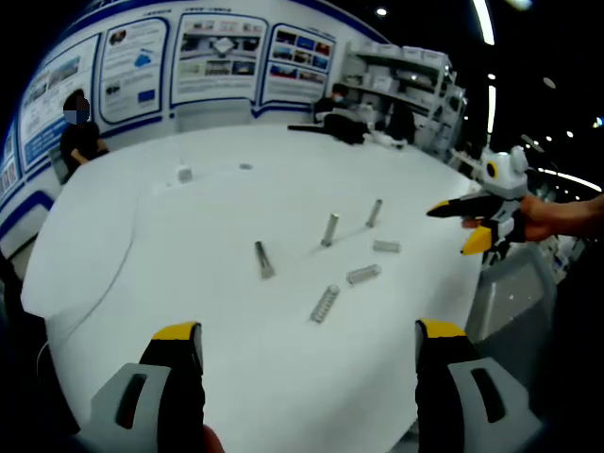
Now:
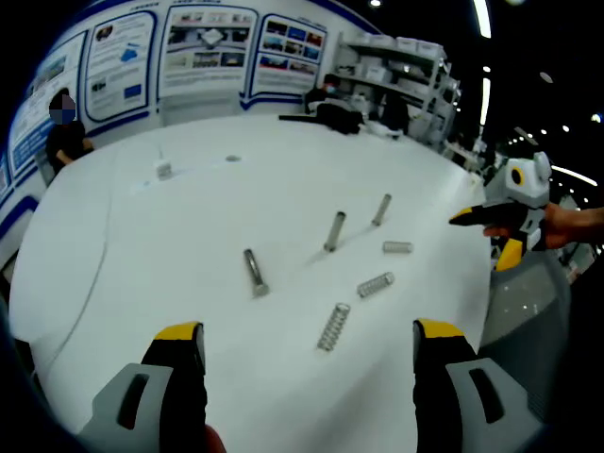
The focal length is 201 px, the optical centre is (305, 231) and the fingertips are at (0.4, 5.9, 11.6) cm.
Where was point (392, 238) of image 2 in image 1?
[382, 238]
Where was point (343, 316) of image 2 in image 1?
[333, 296]
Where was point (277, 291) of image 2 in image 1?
[282, 274]
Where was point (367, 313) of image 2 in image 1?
[354, 297]
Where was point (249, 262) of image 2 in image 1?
[259, 251]
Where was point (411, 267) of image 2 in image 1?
[397, 263]
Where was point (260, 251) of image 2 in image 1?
[268, 244]
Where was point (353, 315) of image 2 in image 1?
[342, 297]
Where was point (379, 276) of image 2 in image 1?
[367, 267]
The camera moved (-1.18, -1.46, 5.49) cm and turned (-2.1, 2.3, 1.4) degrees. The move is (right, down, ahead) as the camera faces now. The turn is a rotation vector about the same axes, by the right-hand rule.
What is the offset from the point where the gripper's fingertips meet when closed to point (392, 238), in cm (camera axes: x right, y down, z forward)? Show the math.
Match in image 1: (382, 238)
Lens distortion: small
Without the rotation = (382, 238) rotated by (2.1, -2.3, -1.4) degrees = (373, 229)
Disparity in x = 373 - 392 = -19 px
Pixels from centre = 373 - 305 = 68 px
Depth = (focal length * move right - pixels from centre * move ahead) / disparity = (201 * (-1.18) - 68 * 5.49) / (-19) = (-237.18 - 373.32) / (-19) = -610.5 / (-19) = 32.1 cm
Right of the camera: about 14.8 cm
Down from the camera: about 1.2 cm
Offset = (right, down, depth) - fingertips = (14.8, 1.2, 32.1) - (0.4, 5.9, 11.6) = (14.4, -4.7, 20.5) cm
Would the fingertips close on that exact spot? no
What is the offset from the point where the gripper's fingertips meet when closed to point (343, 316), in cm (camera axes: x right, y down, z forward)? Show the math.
Match in image 1: (333, 296)
Lens distortion: too large to triangulate
Depth by eye: about 18.8 cm
Right of the camera: about 3.9 cm
Down from the camera: about 8.7 cm
Offset = (right, down, depth) - fingertips = (3.9, 8.7, 18.8) - (0.4, 5.9, 11.6) = (3.5, 2.8, 7.2) cm
Would the fingertips close on that exact spot? no
